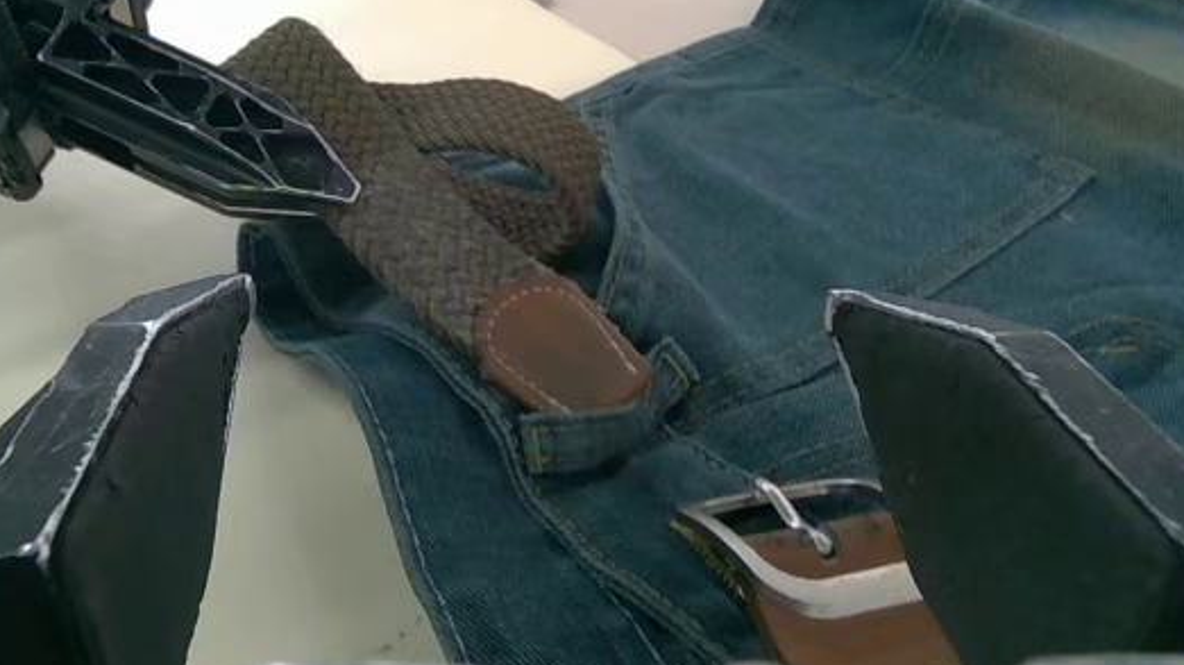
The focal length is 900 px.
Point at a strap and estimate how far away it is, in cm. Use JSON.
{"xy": [450, 239], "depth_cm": 21.2}
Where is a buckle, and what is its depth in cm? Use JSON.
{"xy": [756, 570], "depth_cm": 16.0}
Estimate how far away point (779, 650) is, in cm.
15.2
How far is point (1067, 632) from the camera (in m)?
0.067
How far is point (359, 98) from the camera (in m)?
0.222
